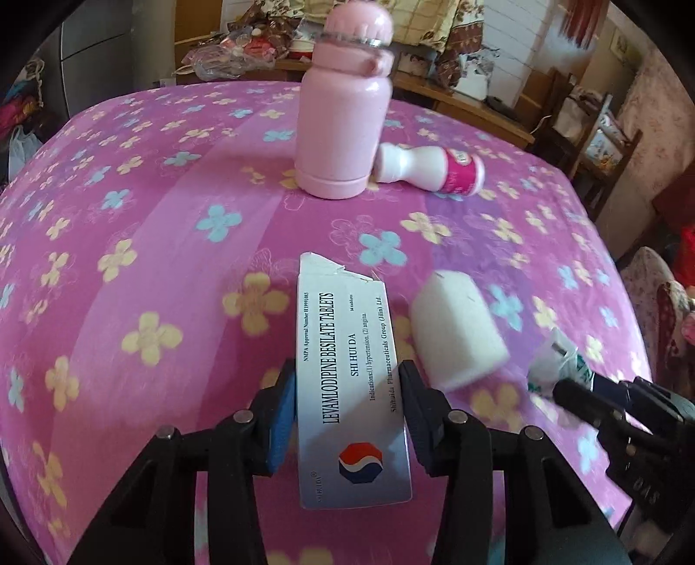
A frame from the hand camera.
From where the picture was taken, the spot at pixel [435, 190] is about 242 millimeters away.
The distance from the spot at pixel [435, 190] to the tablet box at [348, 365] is 209 millimeters.
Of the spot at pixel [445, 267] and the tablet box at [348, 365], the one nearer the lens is the tablet box at [348, 365].
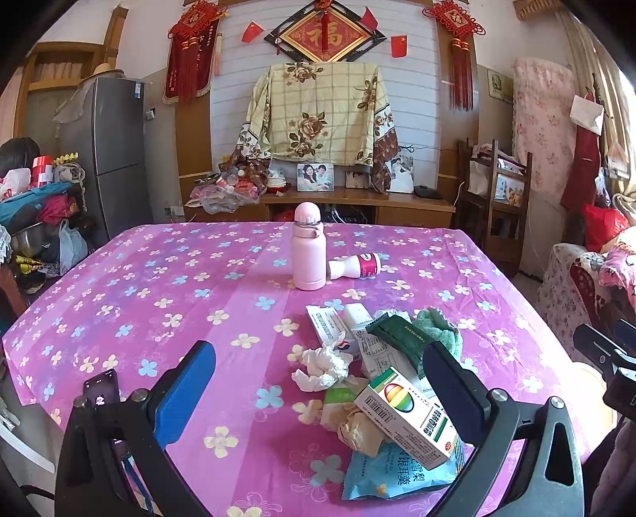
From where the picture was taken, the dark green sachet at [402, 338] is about 254 millimeters away.
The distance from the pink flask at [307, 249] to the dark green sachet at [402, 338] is 248 millimeters.
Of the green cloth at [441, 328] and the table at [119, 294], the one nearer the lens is the green cloth.
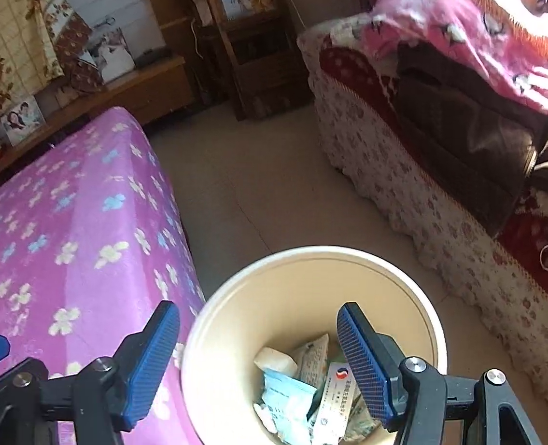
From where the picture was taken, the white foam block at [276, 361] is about 395 millimeters away.
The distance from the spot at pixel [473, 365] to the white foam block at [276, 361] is 455 millimeters.
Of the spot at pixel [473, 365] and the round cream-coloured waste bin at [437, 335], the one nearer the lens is the round cream-coloured waste bin at [437, 335].
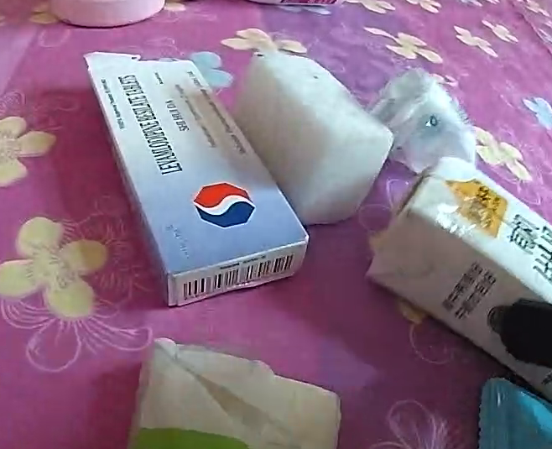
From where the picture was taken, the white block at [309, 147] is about 165 millimeters away.
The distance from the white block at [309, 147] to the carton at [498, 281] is 71 millimeters.
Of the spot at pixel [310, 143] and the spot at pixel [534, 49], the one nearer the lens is the spot at pixel [310, 143].
